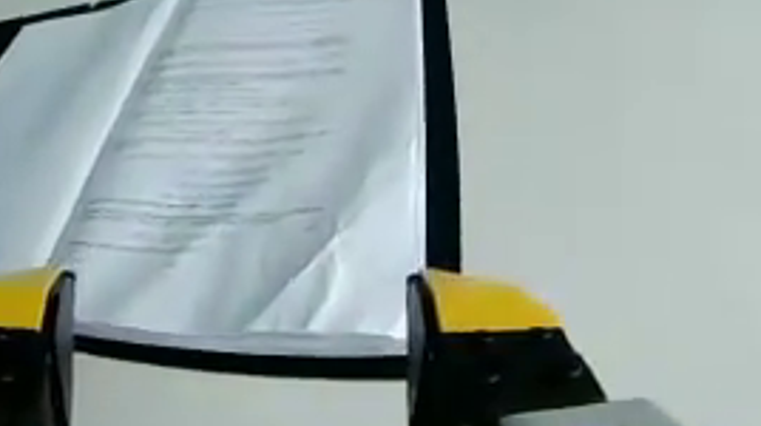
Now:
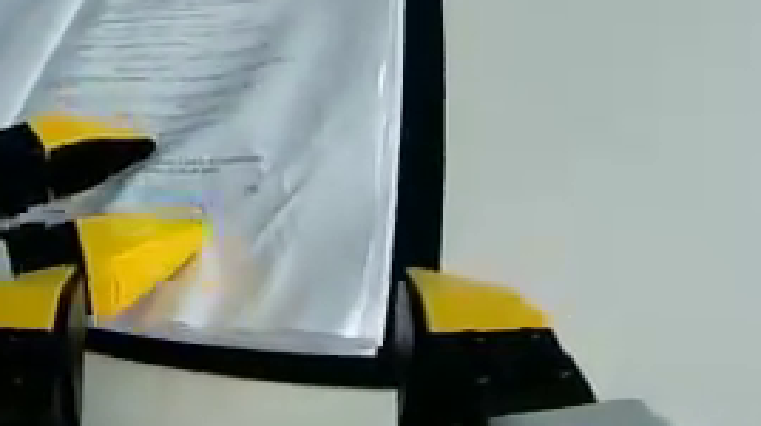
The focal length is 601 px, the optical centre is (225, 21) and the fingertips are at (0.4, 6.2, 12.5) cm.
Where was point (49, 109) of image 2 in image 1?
[118, 166]
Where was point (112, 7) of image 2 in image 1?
[166, 78]
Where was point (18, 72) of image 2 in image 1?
[83, 132]
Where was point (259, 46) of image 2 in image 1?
[303, 119]
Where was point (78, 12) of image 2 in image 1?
[135, 82]
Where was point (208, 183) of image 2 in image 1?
[269, 229]
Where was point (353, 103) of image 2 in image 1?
[388, 166]
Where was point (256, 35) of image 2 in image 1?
[300, 109]
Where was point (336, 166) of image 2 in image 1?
[375, 216]
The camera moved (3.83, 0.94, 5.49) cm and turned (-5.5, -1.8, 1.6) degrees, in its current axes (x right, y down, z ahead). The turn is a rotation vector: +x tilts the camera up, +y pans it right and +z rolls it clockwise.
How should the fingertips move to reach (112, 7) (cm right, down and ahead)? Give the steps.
In image 1: (166, 78)
Lens distortion: small
With the camera's turn undone = (166, 78) rotated by (5.5, 1.8, -1.6) degrees = (186, 21)
Shift in x = 186 − 112 = 74 px
Pixels from centre = 186 − 225 = -39 px
Depth = (focal length × move right − pixels from centre × move ahead) / shift = (601 × 3.83 − (-39) × 5.49) / 74 = (2301.83 − (-214.11)) / 74 = 2515.94 / 74 = 34.0 cm
Right of the camera = (x − centre x) × depth / focal length = (112 − 225) × 34.0 / 601 = -6.4 cm
Down from the camera = (y − centre y) × depth / focal length = (7 − 21) × 34.0 / 601 = -0.8 cm
From the fingertips = (right, down, depth) − fingertips = (-6.4, -0.8, 34.0) − (0.4, 6.2, 12.5) = (-6.8, -7.0, 21.5) cm
Would closing now pinch that exact spot? no
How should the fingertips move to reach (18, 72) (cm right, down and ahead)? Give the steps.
In image 1: (83, 132)
Lens distortion: small
With the camera's turn undone = (83, 132) rotated by (5.5, 1.8, -1.6) degrees = (107, 76)
Shift in x = 107 − 18 = 89 px
Pixels from centre = 107 − 225 = -118 px
Depth = (focal length × move right − pixels from centre × move ahead) / shift = (601 × 3.83 − (-118) × 5.49) / 89 = (2301.83 − (-647.82)) / 89 = 2949.65 / 89 = 33.1 cm
Right of the camera ≈ -11.9 cm
Down from the camera ≈ 2.9 cm
From the fingertips = (right, down, depth) − fingertips = (-11.9, 2.9, 33.1) − (0.4, 6.2, 12.5) = (-12.3, -3.3, 20.6) cm
Would closing now pinch that exact spot? no
